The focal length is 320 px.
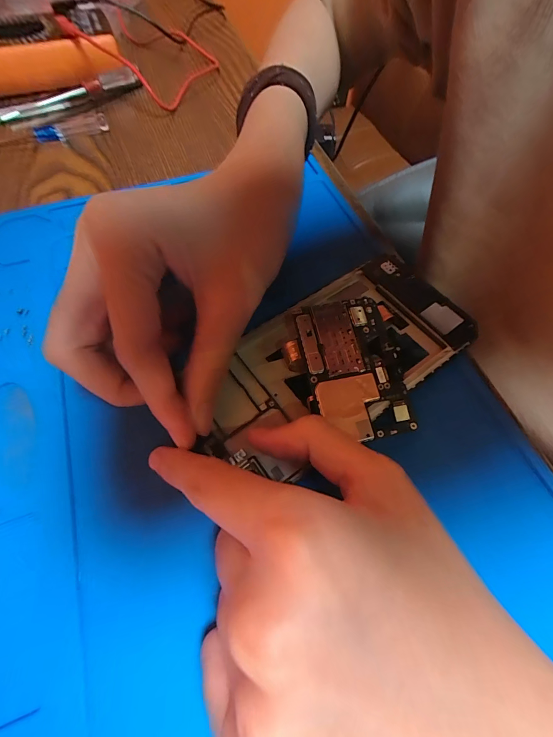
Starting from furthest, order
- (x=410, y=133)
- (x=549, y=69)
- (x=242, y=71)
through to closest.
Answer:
(x=410, y=133), (x=242, y=71), (x=549, y=69)

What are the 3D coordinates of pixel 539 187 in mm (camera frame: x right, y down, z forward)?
(168, -116, 207)

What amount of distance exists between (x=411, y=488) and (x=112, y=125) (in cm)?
33.9

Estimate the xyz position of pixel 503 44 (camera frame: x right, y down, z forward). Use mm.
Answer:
(121, -173, 173)

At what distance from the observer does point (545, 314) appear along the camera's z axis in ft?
0.754

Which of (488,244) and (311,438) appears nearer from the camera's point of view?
(311,438)

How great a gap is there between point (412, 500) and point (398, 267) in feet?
0.412

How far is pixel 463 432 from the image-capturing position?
5.89 inches

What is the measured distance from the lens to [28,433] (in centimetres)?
14.0

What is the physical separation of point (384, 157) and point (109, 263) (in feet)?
2.895

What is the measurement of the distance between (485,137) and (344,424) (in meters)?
0.207

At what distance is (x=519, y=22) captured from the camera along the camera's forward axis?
16.6cm

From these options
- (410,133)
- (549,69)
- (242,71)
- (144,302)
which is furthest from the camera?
(410,133)

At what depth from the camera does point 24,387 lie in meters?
0.152

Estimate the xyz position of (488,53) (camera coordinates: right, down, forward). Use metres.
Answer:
(0.116, -0.172, 0.177)

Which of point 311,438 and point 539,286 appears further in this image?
point 539,286

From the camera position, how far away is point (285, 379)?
15.3 cm

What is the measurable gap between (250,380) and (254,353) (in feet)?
0.051

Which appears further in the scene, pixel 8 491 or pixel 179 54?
pixel 179 54

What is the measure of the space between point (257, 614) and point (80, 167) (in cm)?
29.9

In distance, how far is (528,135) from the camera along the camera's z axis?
7.62 inches

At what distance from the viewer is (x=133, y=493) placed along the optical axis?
13.5 cm

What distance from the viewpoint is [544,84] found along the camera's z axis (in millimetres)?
177
